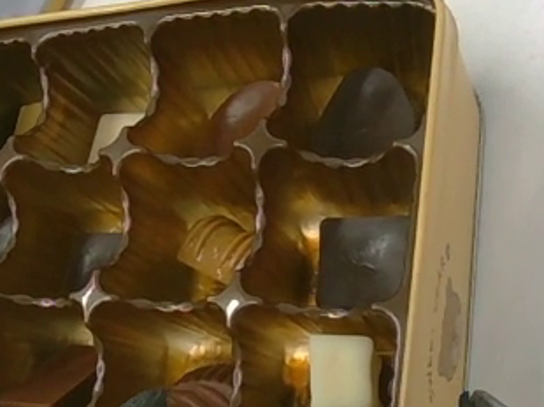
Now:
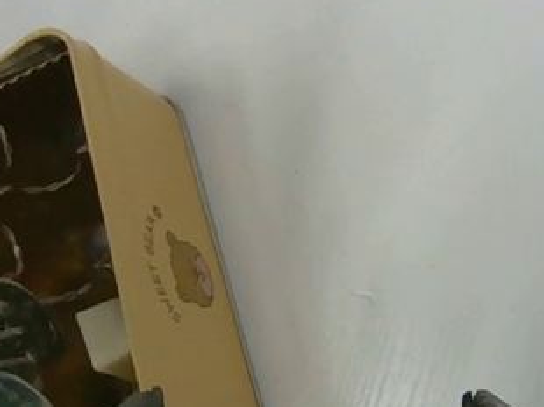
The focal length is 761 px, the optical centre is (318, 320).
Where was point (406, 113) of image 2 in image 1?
out of view
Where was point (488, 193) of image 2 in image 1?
out of view
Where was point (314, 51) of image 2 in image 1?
out of view
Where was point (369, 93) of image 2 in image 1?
out of view
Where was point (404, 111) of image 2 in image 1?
out of view
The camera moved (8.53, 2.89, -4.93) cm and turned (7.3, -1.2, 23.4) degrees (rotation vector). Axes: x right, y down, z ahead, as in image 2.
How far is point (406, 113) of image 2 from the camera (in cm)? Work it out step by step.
Match in image 1: out of view, so can't triangulate
Estimated depth: about 24.9 cm
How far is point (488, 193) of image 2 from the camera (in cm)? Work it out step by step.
Match in image 1: out of view, so can't triangulate
Estimated depth: about 23.1 cm
